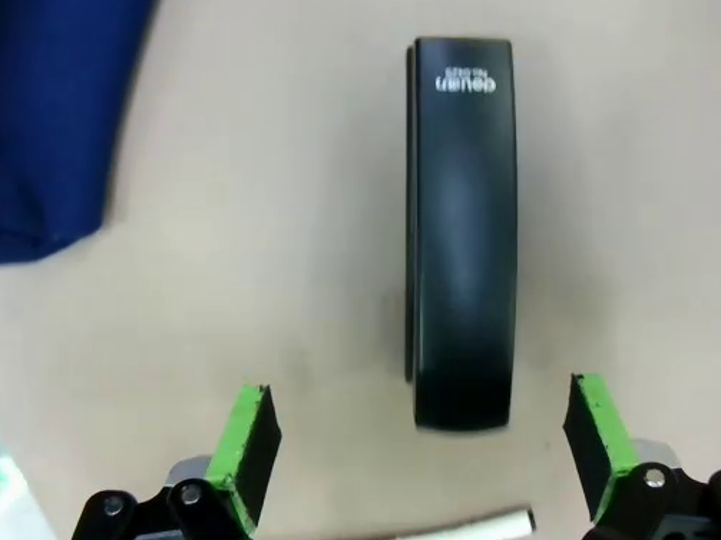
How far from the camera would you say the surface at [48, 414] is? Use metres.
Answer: 0.219 meters or so.
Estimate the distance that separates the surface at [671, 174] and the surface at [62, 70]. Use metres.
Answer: It comes to 0.218 meters.
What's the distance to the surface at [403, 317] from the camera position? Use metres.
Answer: That's 0.190 meters.
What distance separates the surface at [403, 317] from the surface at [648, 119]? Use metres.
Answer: Looks like 0.117 meters.
